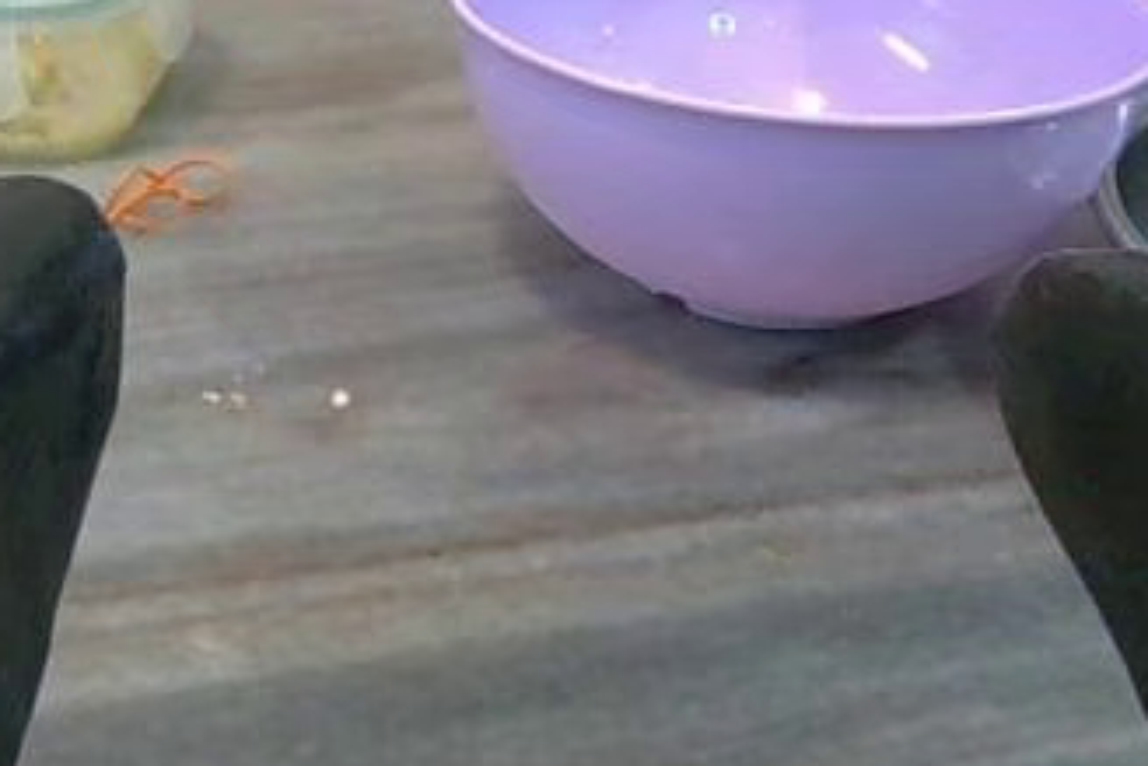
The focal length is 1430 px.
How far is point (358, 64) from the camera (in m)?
0.41
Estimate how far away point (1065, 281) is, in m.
0.10
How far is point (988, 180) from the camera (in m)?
0.23
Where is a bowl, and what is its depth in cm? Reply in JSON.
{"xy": [845, 152], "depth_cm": 22.6}
